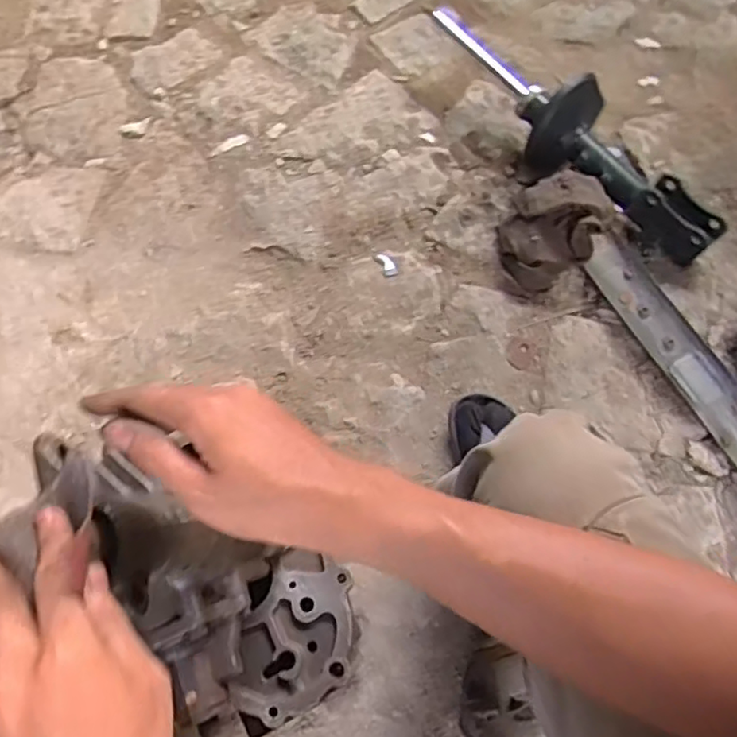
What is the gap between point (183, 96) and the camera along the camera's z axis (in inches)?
44.93

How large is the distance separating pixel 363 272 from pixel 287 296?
0.126 metres

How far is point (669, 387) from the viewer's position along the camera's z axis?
0.909 meters

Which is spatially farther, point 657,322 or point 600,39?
point 600,39

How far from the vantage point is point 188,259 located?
1020mm

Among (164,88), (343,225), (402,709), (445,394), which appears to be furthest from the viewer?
(164,88)

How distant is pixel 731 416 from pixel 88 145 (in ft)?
3.670

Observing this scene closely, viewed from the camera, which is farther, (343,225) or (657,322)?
(343,225)

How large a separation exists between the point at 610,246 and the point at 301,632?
694 millimetres

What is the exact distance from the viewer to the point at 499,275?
38.62 inches

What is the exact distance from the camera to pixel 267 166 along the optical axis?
42.55 inches

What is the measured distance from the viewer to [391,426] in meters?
0.888

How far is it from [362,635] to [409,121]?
0.825 metres

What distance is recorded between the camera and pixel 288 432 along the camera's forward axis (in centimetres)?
32.4

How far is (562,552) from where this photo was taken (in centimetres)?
30.9

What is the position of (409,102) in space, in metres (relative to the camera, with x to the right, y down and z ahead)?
(0.073, -0.471, 1.112)

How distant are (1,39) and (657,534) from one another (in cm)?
141.9

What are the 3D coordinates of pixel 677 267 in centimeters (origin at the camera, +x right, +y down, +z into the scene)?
(46.8, -15.3, 96.6)

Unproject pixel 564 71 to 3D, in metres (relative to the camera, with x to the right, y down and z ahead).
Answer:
(0.361, -0.548, 1.163)

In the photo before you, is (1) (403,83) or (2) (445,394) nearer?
(2) (445,394)

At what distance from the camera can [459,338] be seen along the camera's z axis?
0.953 metres

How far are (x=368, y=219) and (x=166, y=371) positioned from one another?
1.323 ft

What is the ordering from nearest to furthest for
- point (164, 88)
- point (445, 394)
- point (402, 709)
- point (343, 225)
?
point (402, 709)
point (445, 394)
point (343, 225)
point (164, 88)
